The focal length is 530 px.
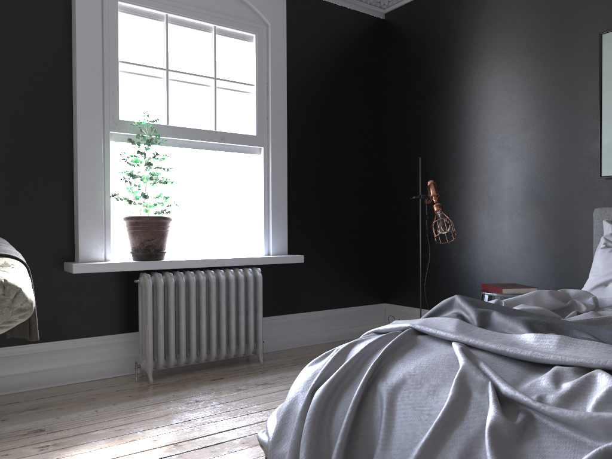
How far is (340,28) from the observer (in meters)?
5.48

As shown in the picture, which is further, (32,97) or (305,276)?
(305,276)

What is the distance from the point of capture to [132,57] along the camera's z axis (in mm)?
4155

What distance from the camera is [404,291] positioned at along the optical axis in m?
5.66

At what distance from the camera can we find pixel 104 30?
4.00m

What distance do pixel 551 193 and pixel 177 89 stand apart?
3.19 metres

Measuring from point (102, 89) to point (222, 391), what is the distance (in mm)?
2423

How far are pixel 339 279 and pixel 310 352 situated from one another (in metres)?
0.90

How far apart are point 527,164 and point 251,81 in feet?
8.22

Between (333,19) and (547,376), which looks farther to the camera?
(333,19)

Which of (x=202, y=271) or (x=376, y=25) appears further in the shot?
(x=376, y=25)

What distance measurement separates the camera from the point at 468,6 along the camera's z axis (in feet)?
16.2

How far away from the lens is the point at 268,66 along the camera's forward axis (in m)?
4.86

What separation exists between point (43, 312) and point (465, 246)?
3.64m

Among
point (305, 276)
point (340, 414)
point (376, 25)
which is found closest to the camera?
point (340, 414)

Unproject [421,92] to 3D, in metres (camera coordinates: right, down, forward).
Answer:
(1.18, -1.51, 5.43)

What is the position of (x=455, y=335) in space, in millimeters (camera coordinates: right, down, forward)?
(603, 386, 2142)

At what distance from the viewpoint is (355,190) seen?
18.4 feet

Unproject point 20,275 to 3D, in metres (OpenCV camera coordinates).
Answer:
(-1.31, 0.16, 2.43)

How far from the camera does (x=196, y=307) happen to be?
429 centimetres

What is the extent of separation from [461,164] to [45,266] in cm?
369

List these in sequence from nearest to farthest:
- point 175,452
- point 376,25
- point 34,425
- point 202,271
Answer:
1. point 175,452
2. point 34,425
3. point 202,271
4. point 376,25

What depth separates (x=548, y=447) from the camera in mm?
1498
